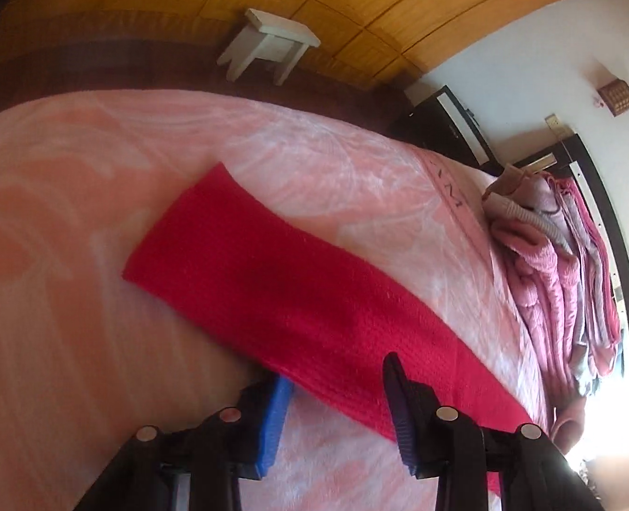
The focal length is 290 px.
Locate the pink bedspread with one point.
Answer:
(56, 248)

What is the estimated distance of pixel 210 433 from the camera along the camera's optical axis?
6.4cm

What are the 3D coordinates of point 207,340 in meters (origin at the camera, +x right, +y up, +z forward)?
(-0.039, -0.030, 0.095)

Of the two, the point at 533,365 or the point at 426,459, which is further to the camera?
the point at 533,365

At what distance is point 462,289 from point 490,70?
1.904m

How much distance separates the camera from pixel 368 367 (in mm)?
126

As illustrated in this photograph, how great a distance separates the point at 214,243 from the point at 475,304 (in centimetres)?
25.6

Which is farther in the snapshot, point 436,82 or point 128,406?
point 436,82

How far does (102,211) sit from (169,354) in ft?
0.201

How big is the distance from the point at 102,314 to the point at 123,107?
0.375 ft

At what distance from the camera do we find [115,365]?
7.1cm

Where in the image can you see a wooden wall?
[384,13]

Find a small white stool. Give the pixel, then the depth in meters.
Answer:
[269, 43], 0.809 meters

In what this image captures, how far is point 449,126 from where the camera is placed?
1296 millimetres

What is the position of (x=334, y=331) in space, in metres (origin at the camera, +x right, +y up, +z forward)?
(0.009, -0.033, 0.124)

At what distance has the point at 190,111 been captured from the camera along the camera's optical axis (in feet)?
0.481

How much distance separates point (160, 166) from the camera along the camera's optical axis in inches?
4.61

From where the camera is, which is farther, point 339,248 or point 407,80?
point 407,80

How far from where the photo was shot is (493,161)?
3.891ft

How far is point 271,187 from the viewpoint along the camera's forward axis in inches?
6.35
